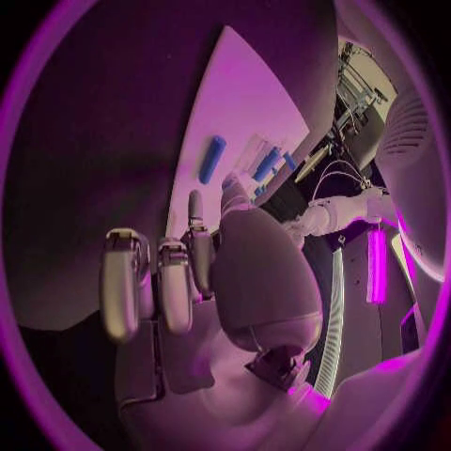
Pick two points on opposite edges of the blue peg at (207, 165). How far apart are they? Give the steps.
Actual size ≈ 4.8 cm
Opposite edges: (201, 181), (220, 138)
Apparent size = √((220 − 201)² + (181 − 138)²) = 47 px
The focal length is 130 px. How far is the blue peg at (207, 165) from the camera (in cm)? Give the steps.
Distance = focal length × actual size / apparent size = 130 × 4.8 / 47 = 13.3 cm
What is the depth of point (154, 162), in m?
0.10
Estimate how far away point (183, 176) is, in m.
0.14
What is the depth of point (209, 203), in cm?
24.0
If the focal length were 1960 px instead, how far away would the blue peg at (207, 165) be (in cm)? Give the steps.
Distance = focal length × actual size / apparent size = 1960 × 4.8 / 47 = 200.2 cm
